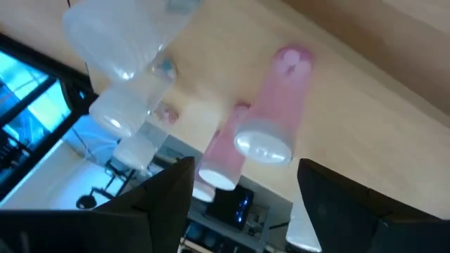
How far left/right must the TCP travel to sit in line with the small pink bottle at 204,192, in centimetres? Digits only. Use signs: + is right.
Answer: -3.0
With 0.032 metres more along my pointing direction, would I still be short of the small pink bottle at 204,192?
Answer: Yes.
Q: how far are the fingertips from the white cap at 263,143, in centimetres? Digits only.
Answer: 1.8
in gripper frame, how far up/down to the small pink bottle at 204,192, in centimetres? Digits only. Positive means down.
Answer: 6.1
